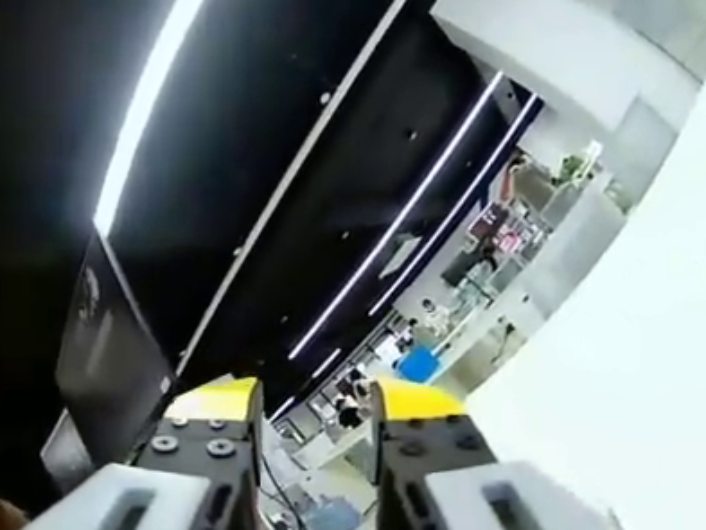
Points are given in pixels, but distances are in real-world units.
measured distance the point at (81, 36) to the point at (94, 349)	1.6 m
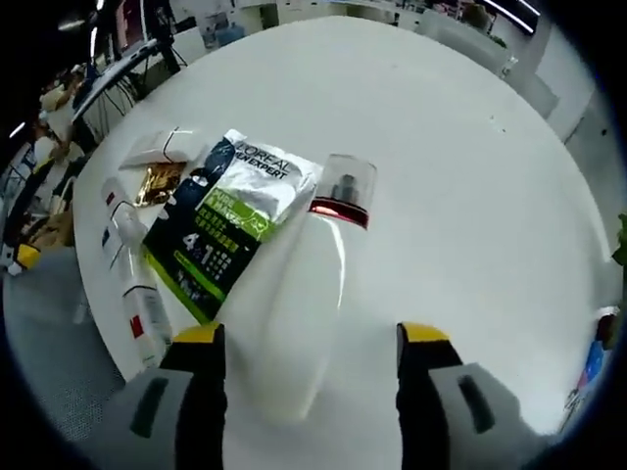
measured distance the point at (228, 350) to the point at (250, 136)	0.2 m
